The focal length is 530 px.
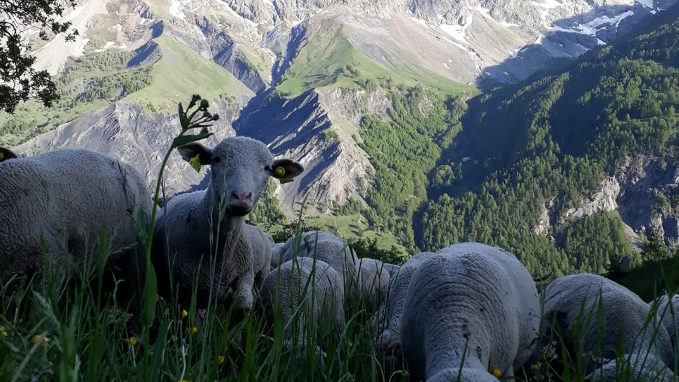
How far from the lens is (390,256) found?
96.7ft

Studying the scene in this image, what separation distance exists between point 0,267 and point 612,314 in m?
5.07

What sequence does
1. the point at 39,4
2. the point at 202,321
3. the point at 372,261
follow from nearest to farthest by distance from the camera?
the point at 202,321, the point at 372,261, the point at 39,4

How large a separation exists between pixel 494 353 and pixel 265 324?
6.20 feet

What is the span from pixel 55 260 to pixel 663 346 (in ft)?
16.4

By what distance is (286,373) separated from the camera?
1.98 m

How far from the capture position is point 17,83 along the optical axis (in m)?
14.3

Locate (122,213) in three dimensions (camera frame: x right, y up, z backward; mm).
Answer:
(-1889, -195, -4605)

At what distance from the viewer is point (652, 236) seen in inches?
435

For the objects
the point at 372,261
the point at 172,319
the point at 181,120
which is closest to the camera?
the point at 181,120

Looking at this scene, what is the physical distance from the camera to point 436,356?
2.99 m

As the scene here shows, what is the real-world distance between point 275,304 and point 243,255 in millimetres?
3305

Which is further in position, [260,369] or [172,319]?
[172,319]

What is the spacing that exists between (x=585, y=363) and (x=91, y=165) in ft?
14.0

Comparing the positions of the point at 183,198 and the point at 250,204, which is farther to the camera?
the point at 183,198

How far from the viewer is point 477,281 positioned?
3592mm

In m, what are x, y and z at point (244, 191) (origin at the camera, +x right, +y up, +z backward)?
(-0.70, -0.01, -3.90)

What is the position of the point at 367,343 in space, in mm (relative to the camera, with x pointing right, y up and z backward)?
(131, -708, -2459)

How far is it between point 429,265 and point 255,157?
1689mm

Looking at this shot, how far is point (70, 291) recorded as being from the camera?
13.5ft

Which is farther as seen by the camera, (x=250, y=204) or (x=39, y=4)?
(x=39, y=4)

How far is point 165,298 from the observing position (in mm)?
5051

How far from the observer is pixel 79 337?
5.31ft
